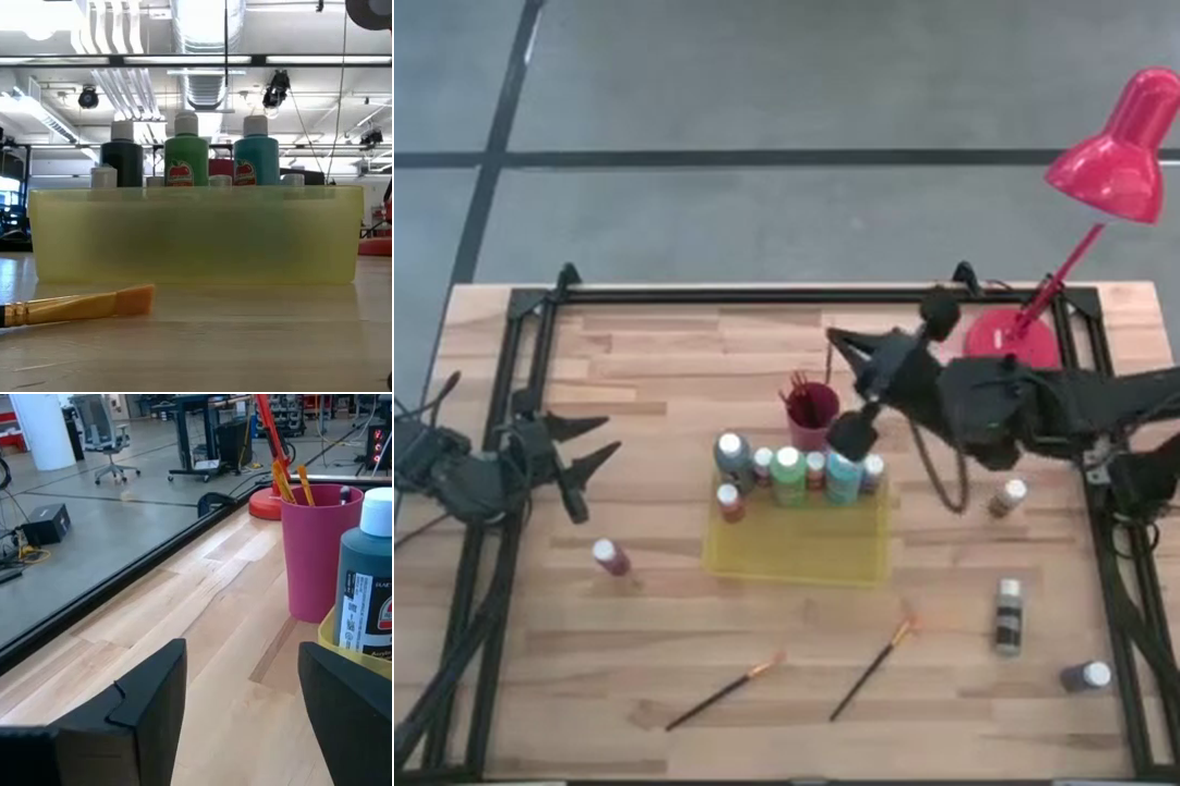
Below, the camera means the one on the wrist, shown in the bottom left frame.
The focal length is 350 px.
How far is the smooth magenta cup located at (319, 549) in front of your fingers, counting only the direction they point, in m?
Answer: approximately 0.223m
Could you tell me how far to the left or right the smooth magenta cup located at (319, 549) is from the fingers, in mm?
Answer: 89mm to the right
